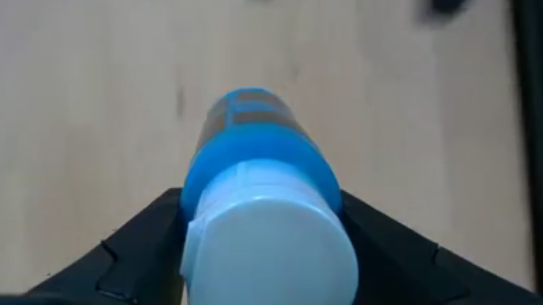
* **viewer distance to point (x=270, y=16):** 33.1 cm
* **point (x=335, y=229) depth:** 6.8 cm
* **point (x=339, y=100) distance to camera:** 33.3 cm
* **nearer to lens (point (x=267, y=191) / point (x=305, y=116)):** point (x=267, y=191)
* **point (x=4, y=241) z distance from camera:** 35.4 cm
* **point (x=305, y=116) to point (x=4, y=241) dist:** 26.7 cm
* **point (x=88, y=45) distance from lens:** 34.0 cm
